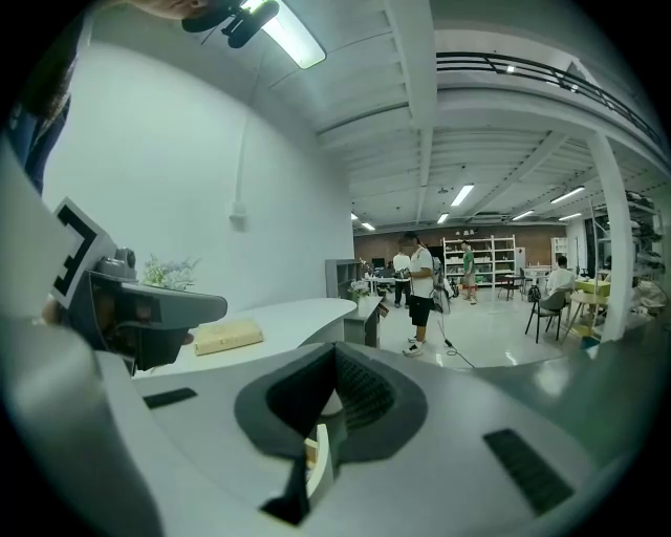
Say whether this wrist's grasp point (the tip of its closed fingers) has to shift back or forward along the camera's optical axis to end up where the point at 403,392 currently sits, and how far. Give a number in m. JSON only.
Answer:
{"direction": "back", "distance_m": 0.055}

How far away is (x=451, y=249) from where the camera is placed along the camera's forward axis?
4.493 m

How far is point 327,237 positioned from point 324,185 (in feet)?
2.068

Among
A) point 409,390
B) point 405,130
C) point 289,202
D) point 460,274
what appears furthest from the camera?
point 460,274

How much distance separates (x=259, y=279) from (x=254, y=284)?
5.2 centimetres

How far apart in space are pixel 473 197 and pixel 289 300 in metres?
5.003

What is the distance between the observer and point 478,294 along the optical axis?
3.853 m

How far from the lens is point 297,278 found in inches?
50.51

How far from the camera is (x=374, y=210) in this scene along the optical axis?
14.902 ft

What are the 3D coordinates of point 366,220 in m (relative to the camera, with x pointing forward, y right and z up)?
(4.656, 0.952, 1.365)

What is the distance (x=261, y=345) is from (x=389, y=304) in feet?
13.221

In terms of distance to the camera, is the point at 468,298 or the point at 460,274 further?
the point at 460,274

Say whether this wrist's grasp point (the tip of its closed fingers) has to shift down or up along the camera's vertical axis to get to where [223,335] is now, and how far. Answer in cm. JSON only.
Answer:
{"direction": "down", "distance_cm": 17.0}

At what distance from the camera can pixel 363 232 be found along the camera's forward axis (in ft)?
16.932

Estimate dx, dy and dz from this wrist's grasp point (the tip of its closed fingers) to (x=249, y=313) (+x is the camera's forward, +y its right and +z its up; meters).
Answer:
(0.669, -0.460, -0.205)

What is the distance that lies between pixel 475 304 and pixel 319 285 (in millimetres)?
4070

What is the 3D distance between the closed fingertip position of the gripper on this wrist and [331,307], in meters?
0.795

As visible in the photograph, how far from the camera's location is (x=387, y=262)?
4.924m

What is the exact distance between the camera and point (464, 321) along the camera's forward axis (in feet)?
7.927

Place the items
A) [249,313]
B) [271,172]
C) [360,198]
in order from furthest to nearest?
[360,198]
[271,172]
[249,313]

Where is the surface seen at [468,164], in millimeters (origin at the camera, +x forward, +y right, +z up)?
(1976, 2320, 1772)

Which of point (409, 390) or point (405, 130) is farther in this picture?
point (405, 130)

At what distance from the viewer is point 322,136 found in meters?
1.598

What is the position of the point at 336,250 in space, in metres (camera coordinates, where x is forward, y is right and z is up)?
(1.970, 0.010, 0.194)

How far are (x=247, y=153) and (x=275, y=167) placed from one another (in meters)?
0.254

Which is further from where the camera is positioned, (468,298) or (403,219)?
(403,219)

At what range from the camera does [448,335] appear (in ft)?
6.837
